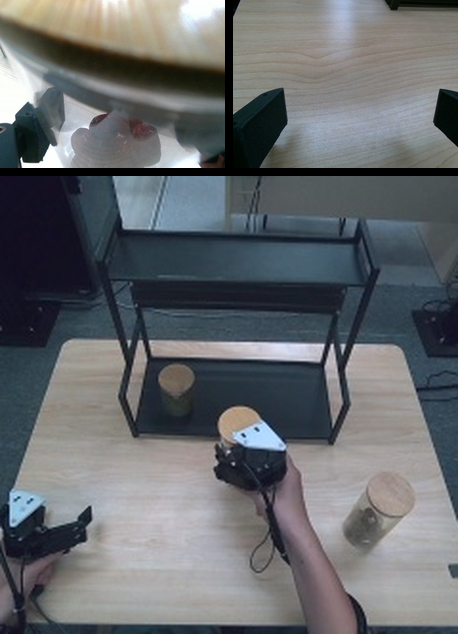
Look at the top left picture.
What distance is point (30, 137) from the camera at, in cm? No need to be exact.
Somewhere near 7 centimetres.
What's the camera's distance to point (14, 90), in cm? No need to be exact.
20 centimetres.
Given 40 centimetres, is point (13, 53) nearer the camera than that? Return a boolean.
true
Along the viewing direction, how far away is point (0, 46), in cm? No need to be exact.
It's roughly 25 centimetres from the lens.
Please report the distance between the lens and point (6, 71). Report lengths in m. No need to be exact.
About 0.22 metres.
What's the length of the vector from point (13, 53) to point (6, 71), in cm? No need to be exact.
3 centimetres or so.
